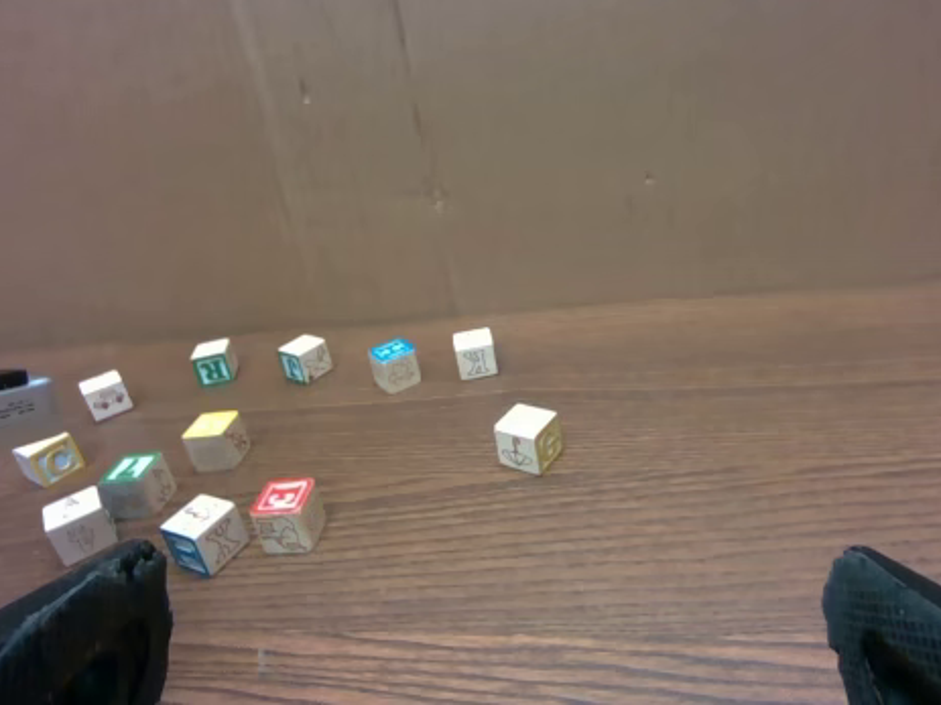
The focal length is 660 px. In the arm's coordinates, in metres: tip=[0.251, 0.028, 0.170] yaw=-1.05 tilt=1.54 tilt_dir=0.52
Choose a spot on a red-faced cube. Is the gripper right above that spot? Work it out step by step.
Red-faced cube: at (289, 508)
Where the gripper would land: below the picture
Error right in the picture ≈ -0.148 m
Error up in the picture ≈ 0.215 m
Picture right, in the arm's axes = (cos(yaw), sin(yaw)) = (cos(-1.05), sin(-1.05)) = (0.498, -0.867)
Picture up, in the arm's axes = (-sin(yaw), cos(yaw)) = (0.867, 0.498)
Move = error right × picture right + error up × picture up = -0.148 × (0.498, -0.867) + 0.215 × (0.867, 0.498) = (0.113, 0.235) m
Goal = tip + move = (0.251, 0.028) + (0.113, 0.235) = (0.364, 0.263) m
Distance to move = √(0.113² + 0.235²) = 0.261 m
Lined up (within 0.02 m)? 0.261 ≥ 0.02, so no
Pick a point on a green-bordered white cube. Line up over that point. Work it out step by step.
Green-bordered white cube: at (137, 488)
Where the gripper would land: below the picture
Error right in the picture ≈ -0.267 m
Error up in the picture ≈ 0.260 m
Picture right, in the arm's axes = (cos(yaw), sin(yaw)) = (cos(-1.05), sin(-1.05)) = (0.498, -0.867)
Picture up, in the arm's axes = (-sin(yaw), cos(yaw)) = (0.867, 0.498)
Move = error right × picture right + error up × picture up = -0.267 × (0.498, -0.867) + 0.260 × (0.867, 0.498) = (0.092, 0.361) m
Goal = tip + move = (0.251, 0.028) + (0.092, 0.361) = (0.343, 0.389) m
Distance to move = √(0.092² + 0.361²) = 0.373 m
Lined up before the move (within 0.02 m)? 0.373 ≥ 0.02, so no
